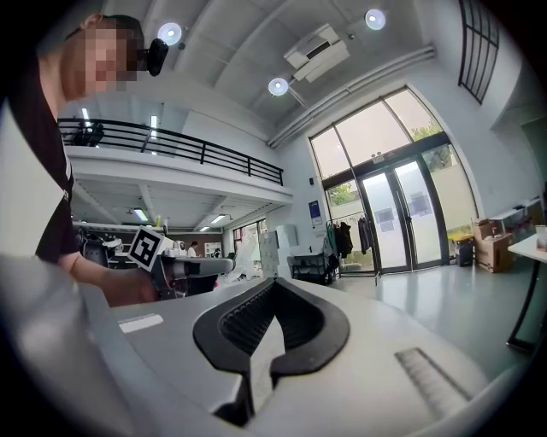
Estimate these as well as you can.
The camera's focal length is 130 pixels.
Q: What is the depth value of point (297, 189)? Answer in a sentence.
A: From where the picture was taken, point (297, 189) is about 12.7ft away.
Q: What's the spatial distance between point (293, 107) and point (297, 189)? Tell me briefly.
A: Straight-line distance, point (293, 107) to point (297, 189): 10.2ft.
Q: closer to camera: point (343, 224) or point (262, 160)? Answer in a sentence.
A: From the camera's viewpoint, the closer of point (343, 224) and point (262, 160) is point (343, 224).
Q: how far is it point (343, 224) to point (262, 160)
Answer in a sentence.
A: Between point (343, 224) and point (262, 160), the distance is 10.0ft.
